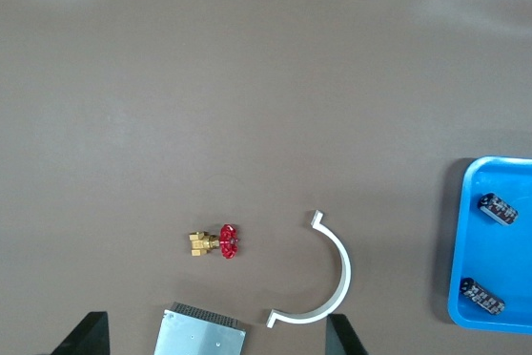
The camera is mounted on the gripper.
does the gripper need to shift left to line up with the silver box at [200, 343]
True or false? True
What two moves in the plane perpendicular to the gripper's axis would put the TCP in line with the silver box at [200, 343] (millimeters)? Left: 52 mm / down: 203 mm
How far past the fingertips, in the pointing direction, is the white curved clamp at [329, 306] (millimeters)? 397 mm
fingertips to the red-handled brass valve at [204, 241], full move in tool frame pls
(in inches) Left: 1.8 in / down: 1.9 in / forward: 15.9 in
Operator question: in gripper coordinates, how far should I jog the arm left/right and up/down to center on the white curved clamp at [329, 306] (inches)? Right: 5.8 in / down: 5.8 in
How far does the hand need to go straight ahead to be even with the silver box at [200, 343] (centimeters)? 38.8 cm
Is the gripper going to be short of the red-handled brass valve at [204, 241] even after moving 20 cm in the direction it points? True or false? True
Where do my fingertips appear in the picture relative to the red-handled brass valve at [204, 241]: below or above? Below
